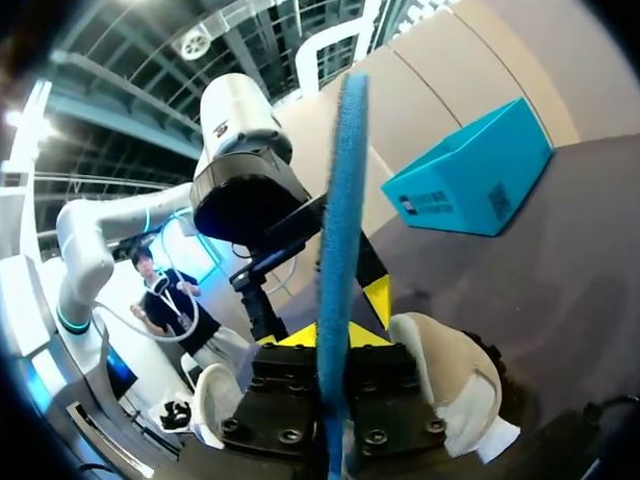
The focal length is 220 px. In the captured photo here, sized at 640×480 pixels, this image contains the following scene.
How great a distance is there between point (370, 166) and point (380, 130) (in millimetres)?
340

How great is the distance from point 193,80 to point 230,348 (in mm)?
4740

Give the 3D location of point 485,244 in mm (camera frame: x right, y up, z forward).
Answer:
(246, -5, 259)

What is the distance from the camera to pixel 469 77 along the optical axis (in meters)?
1.110

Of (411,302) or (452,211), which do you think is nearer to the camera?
(411,302)

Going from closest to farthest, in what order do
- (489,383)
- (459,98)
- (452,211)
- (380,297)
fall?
(489,383) → (380,297) → (452,211) → (459,98)

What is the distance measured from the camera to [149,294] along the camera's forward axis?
1.296m

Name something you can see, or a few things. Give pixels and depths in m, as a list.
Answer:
- shoe (456,387): 0.059 m

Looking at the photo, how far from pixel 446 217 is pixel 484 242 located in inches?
4.06

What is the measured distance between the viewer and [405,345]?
84mm

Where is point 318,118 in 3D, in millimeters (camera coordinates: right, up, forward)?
(-23, 1015, 1629)

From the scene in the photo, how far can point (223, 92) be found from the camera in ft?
0.711

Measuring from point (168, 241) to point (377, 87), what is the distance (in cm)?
232.9

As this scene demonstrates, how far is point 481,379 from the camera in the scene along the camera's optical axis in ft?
0.193

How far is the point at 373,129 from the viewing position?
167.3 centimetres

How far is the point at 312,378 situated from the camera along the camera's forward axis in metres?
0.069

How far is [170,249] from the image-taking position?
172.1cm

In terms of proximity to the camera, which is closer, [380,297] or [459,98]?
[380,297]
